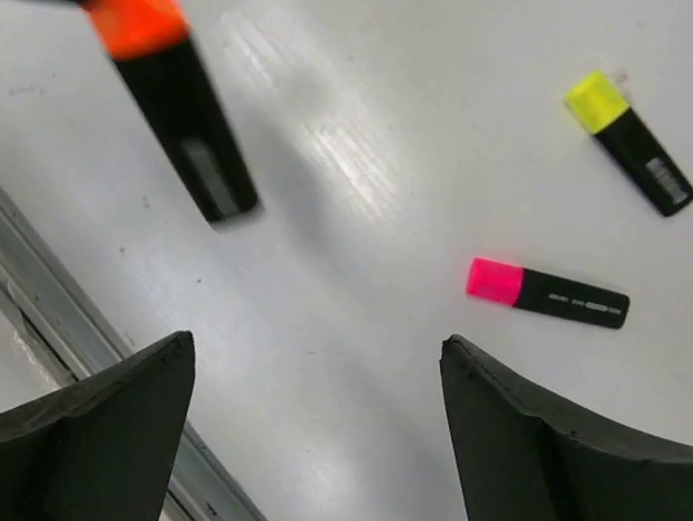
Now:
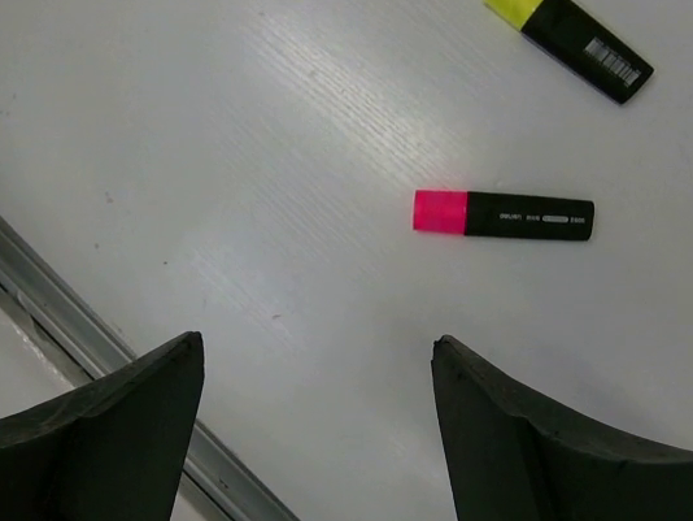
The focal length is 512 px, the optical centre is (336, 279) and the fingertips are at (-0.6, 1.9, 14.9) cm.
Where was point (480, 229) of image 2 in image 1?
[529, 304]
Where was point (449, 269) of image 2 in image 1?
[491, 334]
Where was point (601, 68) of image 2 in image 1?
[656, 183]
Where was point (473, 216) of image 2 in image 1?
[524, 291]
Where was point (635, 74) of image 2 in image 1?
[683, 195]
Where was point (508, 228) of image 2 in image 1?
[553, 307]
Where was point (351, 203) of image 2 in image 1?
[407, 258]
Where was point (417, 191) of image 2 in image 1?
[475, 258]
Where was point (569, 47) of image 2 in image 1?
[632, 159]
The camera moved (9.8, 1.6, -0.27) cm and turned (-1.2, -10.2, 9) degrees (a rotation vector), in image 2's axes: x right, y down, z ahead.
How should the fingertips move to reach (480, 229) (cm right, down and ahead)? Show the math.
Match in image 1: (529, 304)
Lens distortion: small
Corrected for the turn = (529, 304) rotated by (1.2, 10.2, -9) degrees = (642, 254)
Shift in x = 642 − 480 = 162 px
Pixels from centre = 642 − 336 = 306 px
Depth = (focal length × move right − pixels from centre × move ahead) ÷ shift = (512 × 9.8 − 306 × (-0.27)) ÷ 162 = (5017.6 − (-82.62)) ÷ 162 = 5100.22 ÷ 162 = 31.5 cm
Right of the camera = (x − centre x) × depth ÷ focal length = (480 − 336) × 31.5 ÷ 512 = 8.9 cm
Down from the camera = (y − centre y) × depth ÷ focal length = (229 − 279) × 31.5 ÷ 512 = -3.1 cm
Offset = (right, down, depth) − fingertips = (8.9, -3.1, 31.5) − (-0.6, 1.9, 14.9) = (9.5, -5.0, 16.6) cm
If I closed now, would that point be between the fingertips? no
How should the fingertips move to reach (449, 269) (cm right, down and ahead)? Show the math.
Match in image 1: (491, 334)
Lens distortion: small
Corrected for the turn = (491, 334) rotated by (1.2, 10.2, -9) degrees = (603, 293)
Shift in x = 603 − 449 = 154 px
Pixels from centre = 603 − 336 = 267 px
Depth = (focal length × move right − pixels from centre × move ahead) ÷ shift = (512 × 9.8 − 267 × (-0.27)) ÷ 154 = (5017.6 − (-72.09)) ÷ 154 = 5089.69 ÷ 154 = 33.0 cm
Right of the camera = (x − centre x) × depth ÷ focal length = (449 − 336) × 33.0 ÷ 512 = 7.3 cm
Down from the camera = (y − centre y) × depth ÷ focal length = (269 − 279) × 33.0 ÷ 512 = -0.6 cm
Offset = (right, down, depth) − fingertips = (7.3, -0.6, 33.0) − (-0.6, 1.9, 14.9) = (7.9, -2.5, 18.1) cm
If I closed now, would that point be between the fingertips? no
